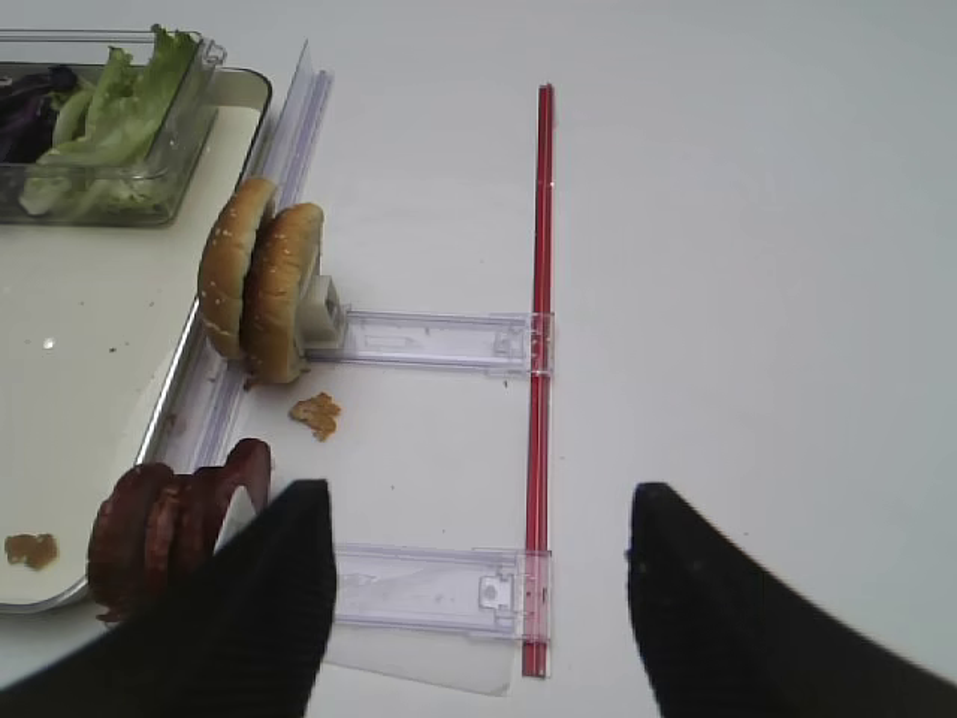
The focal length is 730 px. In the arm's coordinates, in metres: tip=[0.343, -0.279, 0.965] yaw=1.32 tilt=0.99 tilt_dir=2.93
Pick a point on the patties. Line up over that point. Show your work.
Patties: at (165, 522)
Where the gripper would land: (506, 700)
Error right in the picture ≈ -0.120 m
Error up in the picture ≈ 0.047 m
Picture right, in the arm's axes = (cos(yaw), sin(yaw)) = (cos(1.32), sin(1.32)) = (0.248, 0.969)
Picture up, in the arm's axes = (-sin(yaw), cos(yaw)) = (-0.969, 0.248)
Move = error right × picture right + error up × picture up = -0.120 × (0.248, 0.969) + 0.047 × (-0.969, 0.248) = (-0.075, -0.105) m
Target = tip + move = (0.343, -0.279) + (-0.075, -0.105) = (0.268, -0.384) m
Length of the move = √((-0.075)² + (-0.105)²) = 0.129 m
Lined up to begin with (within 0.02 m)? 0.129 ≥ 0.02, so no
